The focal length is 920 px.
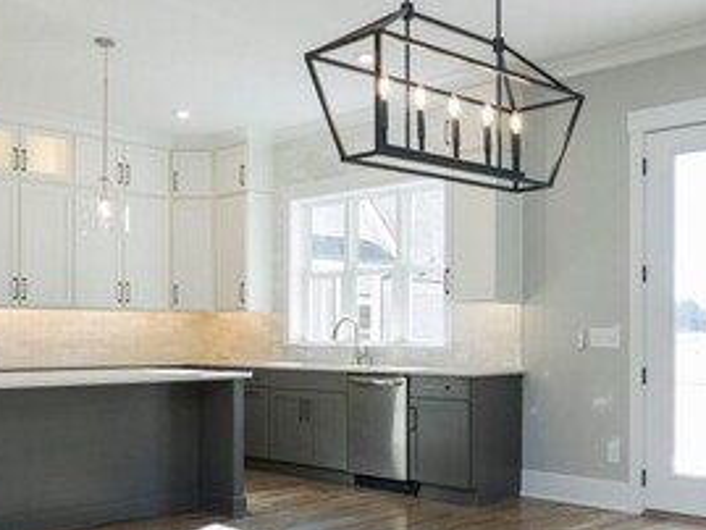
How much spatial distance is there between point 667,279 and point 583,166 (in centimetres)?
94

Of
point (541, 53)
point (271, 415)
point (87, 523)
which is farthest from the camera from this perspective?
point (271, 415)

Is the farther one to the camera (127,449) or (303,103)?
(303,103)

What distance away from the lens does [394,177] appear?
701 cm

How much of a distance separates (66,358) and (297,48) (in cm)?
359

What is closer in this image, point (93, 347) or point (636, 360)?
point (636, 360)

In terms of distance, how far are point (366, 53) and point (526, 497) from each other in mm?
3088

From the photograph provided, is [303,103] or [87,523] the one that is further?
[303,103]

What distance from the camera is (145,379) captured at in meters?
5.06

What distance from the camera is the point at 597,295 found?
5.85 metres

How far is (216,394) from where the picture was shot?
5.54 metres

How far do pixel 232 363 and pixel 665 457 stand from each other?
13.1 ft

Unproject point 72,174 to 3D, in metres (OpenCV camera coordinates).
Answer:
(-2.33, -0.74, 7.62)

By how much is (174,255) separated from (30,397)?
11.2ft

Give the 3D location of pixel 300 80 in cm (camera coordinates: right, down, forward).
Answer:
(-37, -129, 655)

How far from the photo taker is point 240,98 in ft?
23.1

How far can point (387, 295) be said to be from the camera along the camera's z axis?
736 cm

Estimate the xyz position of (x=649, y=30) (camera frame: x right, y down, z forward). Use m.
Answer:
(1.73, -1.36, 5.49)

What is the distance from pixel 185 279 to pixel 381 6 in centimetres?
384

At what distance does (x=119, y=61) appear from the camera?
6116 mm

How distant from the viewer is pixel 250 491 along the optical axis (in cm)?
624

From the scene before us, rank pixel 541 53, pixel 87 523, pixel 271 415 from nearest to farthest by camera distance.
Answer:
pixel 87 523, pixel 541 53, pixel 271 415

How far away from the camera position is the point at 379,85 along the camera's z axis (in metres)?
2.56
